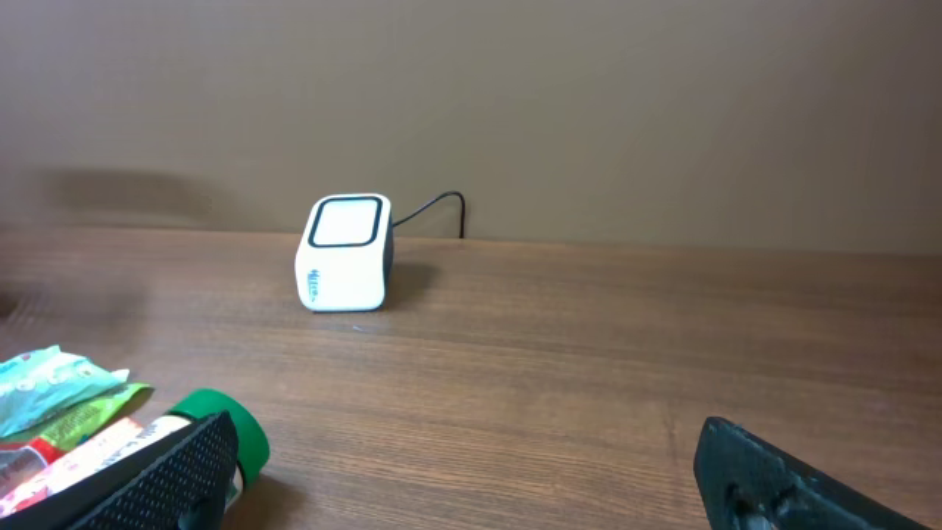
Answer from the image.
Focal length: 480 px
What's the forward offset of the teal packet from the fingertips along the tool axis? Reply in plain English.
Counting only the direction the gripper points, the teal packet is ahead of the jaw tips by 21.0 centimetres.
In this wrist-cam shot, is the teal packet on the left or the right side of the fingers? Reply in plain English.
From the hand's current position, the teal packet is to the left.
